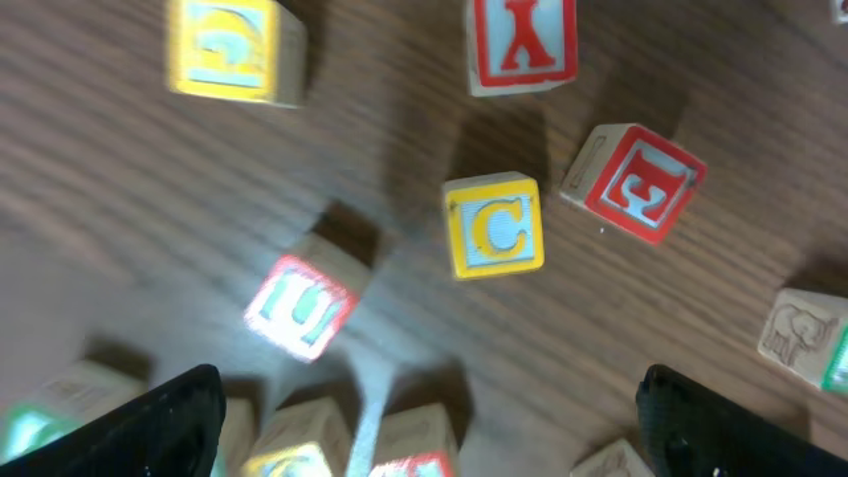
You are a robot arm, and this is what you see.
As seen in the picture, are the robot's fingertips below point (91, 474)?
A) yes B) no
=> B
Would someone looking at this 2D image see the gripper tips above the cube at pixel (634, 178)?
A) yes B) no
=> B
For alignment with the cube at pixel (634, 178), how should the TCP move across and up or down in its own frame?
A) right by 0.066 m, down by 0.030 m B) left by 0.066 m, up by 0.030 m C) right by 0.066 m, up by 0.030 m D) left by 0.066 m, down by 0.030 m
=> C
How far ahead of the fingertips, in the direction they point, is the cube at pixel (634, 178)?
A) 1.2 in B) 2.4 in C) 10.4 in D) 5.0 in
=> B
